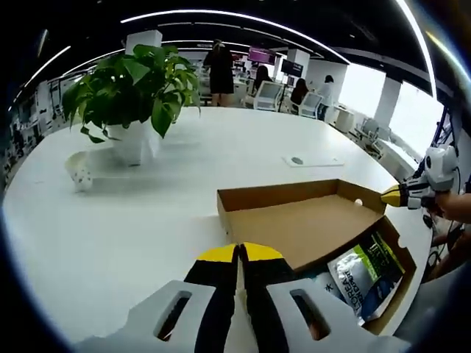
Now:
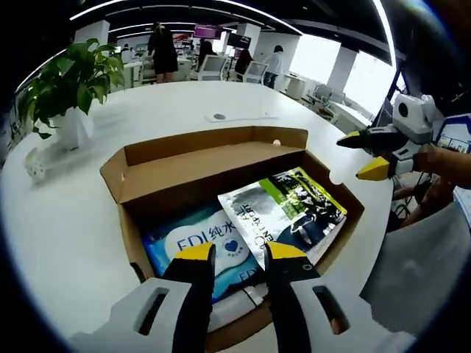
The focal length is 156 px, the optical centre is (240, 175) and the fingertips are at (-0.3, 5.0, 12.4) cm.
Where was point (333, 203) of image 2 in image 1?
[398, 264]
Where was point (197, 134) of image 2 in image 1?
[290, 186]
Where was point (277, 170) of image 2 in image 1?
[365, 235]
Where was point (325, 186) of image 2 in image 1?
[393, 249]
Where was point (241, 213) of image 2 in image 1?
[344, 278]
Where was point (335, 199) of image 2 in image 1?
[399, 261]
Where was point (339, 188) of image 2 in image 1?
[403, 251]
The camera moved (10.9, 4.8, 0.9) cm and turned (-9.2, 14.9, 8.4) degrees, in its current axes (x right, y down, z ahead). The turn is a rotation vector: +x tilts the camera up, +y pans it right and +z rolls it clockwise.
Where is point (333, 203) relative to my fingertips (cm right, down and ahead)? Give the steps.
In image 1: (398, 264)
Lens distortion: too large to triangulate
Depth ≈ 21.0 cm
Right of the camera ≈ 14.6 cm
Down from the camera ≈ 4.3 cm
Offset = (right, down, depth) − fingertips = (14.6, 4.3, 21.0) − (-0.3, 5.0, 12.4) = (14.9, -0.7, 8.6) cm
Between the fingers? no
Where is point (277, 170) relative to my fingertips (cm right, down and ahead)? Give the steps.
In image 1: (365, 235)
Lens distortion: too large to triangulate
Depth ≈ 24.6 cm
Right of the camera ≈ 6.0 cm
Down from the camera ≈ -0.9 cm
Offset = (right, down, depth) − fingertips = (6.0, -0.9, 24.6) − (-0.3, 5.0, 12.4) = (6.3, -5.9, 12.2) cm
Between the fingers? no
